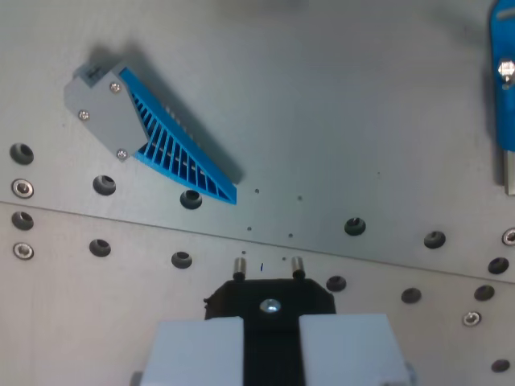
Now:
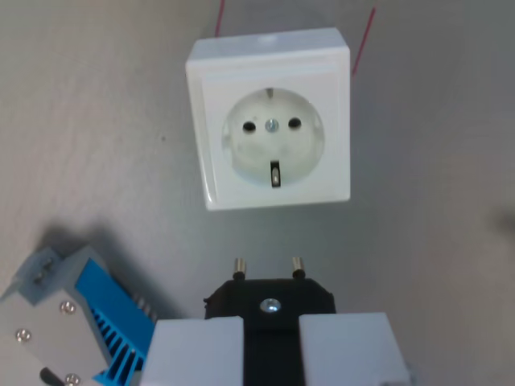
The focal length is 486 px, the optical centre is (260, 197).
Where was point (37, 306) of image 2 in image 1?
[93, 88]
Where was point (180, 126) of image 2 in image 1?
out of view
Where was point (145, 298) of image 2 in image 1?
[170, 107]
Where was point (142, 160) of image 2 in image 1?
out of view
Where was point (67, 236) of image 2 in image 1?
[108, 54]
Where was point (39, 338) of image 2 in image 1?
[95, 118]
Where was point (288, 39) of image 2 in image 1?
out of view
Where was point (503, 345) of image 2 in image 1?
[447, 126]
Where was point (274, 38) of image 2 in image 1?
out of view
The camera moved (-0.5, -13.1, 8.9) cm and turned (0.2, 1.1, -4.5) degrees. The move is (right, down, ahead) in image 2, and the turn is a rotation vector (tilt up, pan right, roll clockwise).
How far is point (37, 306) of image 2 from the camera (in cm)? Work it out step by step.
In image 1: (93, 88)
Lens distortion: small
Corrected for the turn = (93, 88) rotated by (-0.2, -1.1, 4.5) degrees = (92, 76)
Disparity in y = 76 − 306 = -230 px
Pixels from centre = 76 − 197 = -121 px
Depth = (focal length × move down − pixels from centre × move ahead) / disparity = (486 × (-13.1) − (-121) × 8.9) / (-230) = (-6366.6 − (-1076.9)) / (-230) = -5289.7 / (-230) = 23.0 cm
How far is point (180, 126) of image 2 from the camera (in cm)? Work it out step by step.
In image 1: out of view, so can't triangulate
Depth ≈ 23.5 cm
